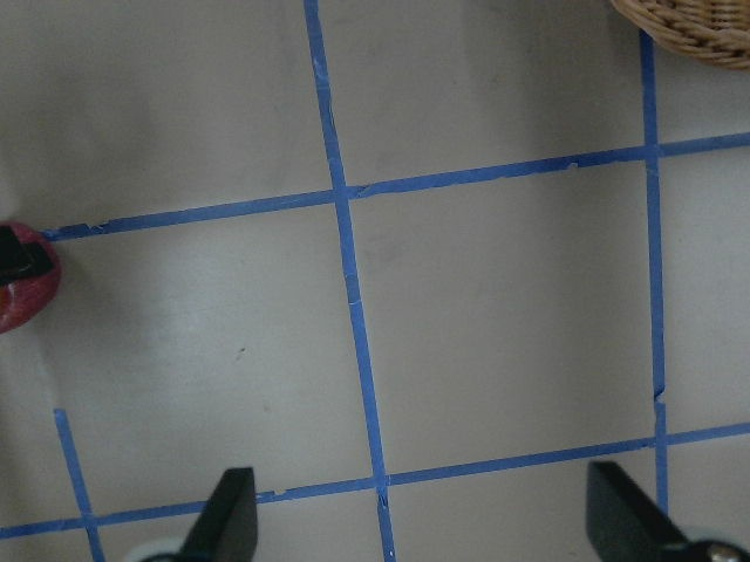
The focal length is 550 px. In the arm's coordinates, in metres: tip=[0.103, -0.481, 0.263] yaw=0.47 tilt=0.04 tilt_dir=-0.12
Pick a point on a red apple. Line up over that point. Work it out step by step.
Red apple: pixel (25, 297)
Spot straight below the gripper: (383, 310)
Gap right in the image: about -0.238 m
Gap up in the image: about 0.026 m
Image right, in the arm's axes = (cos(yaw), sin(yaw)) = (cos(0.47), sin(0.47)) = (0.892, 0.453)
Image up, in the arm's axes = (-sin(yaw), cos(yaw)) = (-0.453, 0.892)
Move = gap right * image right + gap up * image up = -0.238 * (0.892, 0.453) + 0.026 * (-0.453, 0.892) = (-0.224, -0.085) m
New position = tip + move = (0.103, -0.481) + (-0.224, -0.085) = (-0.121, -0.566) m
Distance to move = sqrt((-0.224)^2 + (-0.085)^2) = 0.240 m
Lined up to begin with (within 0.02 m)? 0.240 >= 0.02, so no
